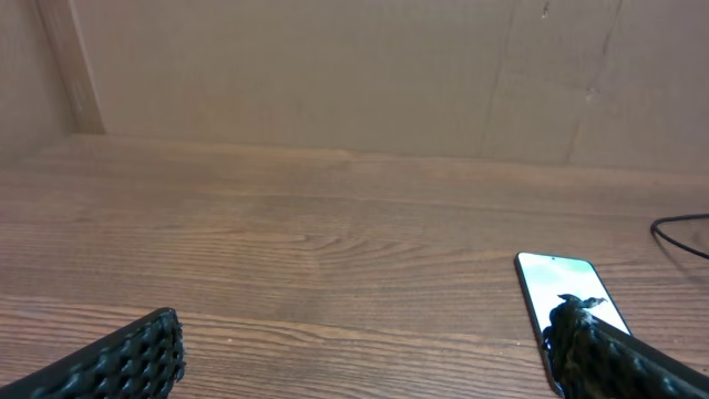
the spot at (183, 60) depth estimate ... 57 centimetres
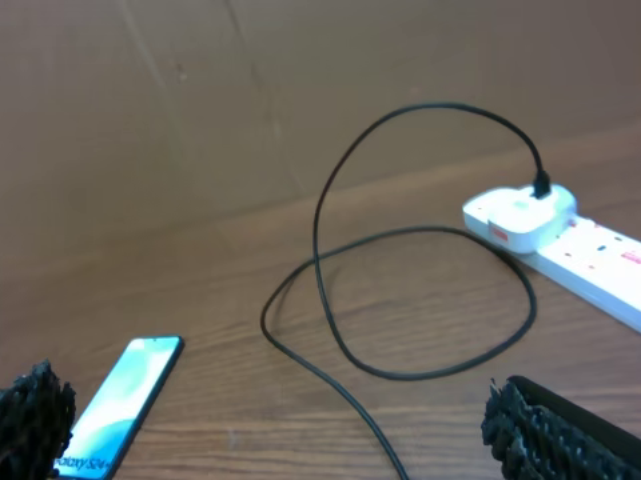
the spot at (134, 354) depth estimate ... 47 centimetres
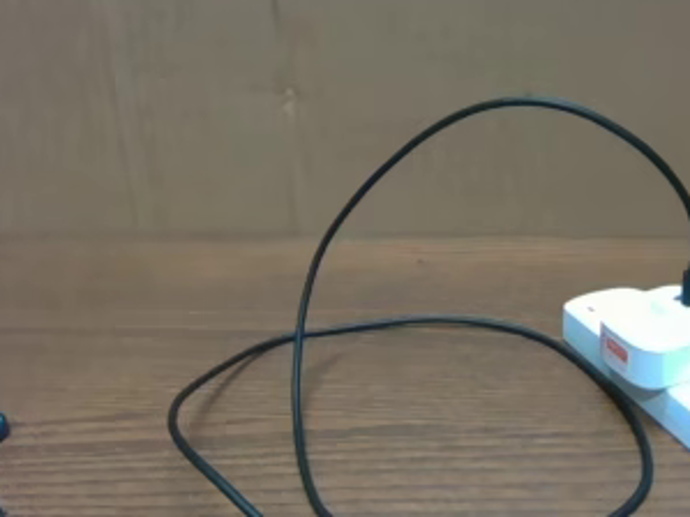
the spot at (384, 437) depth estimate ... 40 centimetres
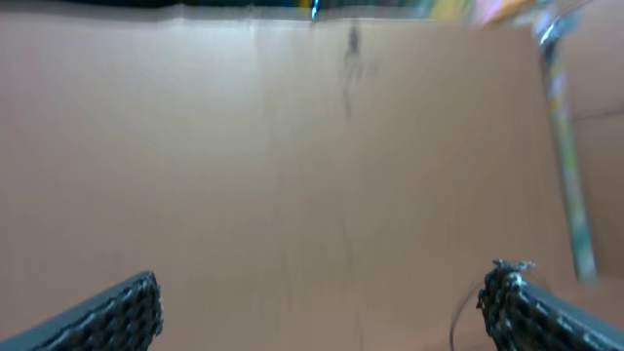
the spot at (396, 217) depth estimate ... 74 centimetres
